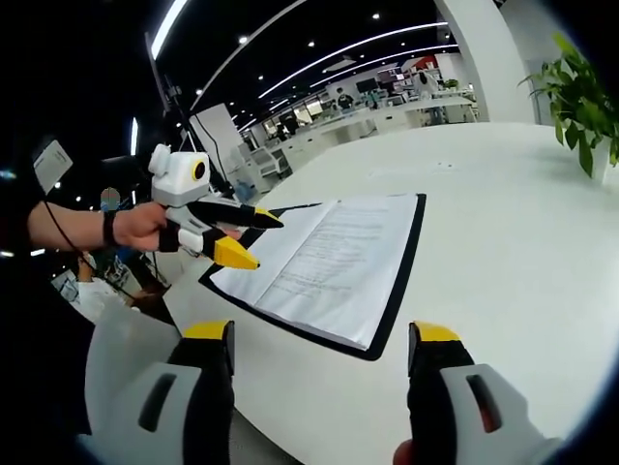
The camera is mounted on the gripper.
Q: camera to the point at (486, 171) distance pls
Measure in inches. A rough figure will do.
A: Roughly 13 inches from the viewpoint.
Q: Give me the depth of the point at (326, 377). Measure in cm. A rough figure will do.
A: That's 17 centimetres.
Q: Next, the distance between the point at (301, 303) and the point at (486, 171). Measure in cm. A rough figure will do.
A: About 47 centimetres.
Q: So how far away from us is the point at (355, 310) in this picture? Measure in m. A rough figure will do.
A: Maybe 0.21 metres.
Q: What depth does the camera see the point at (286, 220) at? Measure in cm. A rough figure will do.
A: Maybe 52 centimetres.
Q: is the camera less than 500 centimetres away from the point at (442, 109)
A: Yes.
